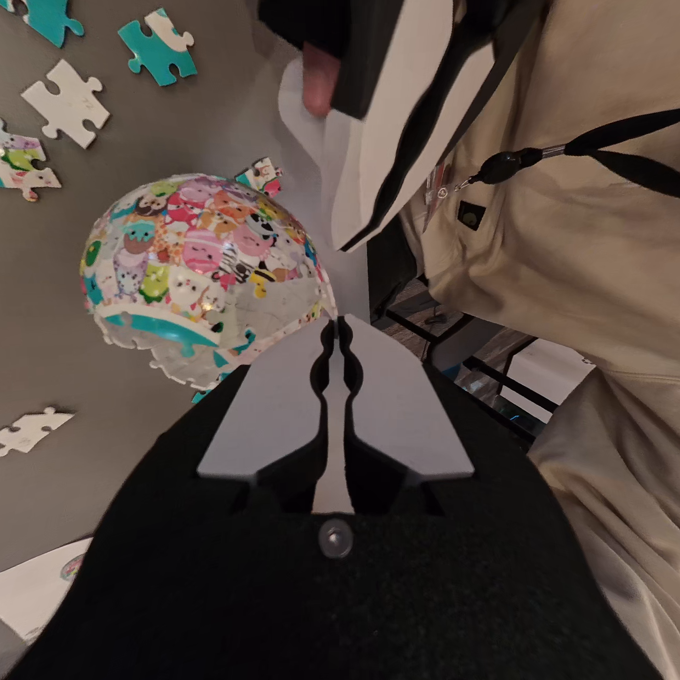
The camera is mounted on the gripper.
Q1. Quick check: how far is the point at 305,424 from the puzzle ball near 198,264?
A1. around 8.3cm

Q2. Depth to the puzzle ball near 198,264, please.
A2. around 11.6cm

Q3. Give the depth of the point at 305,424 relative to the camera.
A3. around 7.4cm

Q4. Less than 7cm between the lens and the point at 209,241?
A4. no

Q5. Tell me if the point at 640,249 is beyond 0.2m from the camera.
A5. yes

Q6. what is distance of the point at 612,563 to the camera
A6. around 22.6cm

